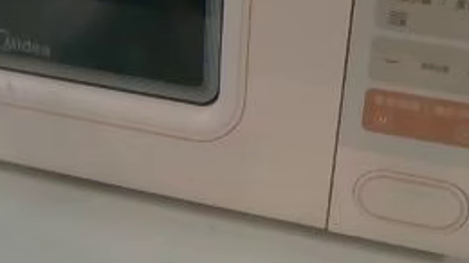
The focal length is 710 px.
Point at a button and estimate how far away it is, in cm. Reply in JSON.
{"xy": [392, 197], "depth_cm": 36.0}
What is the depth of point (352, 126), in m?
0.35
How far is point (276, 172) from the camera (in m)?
0.37
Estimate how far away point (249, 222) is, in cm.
40.2
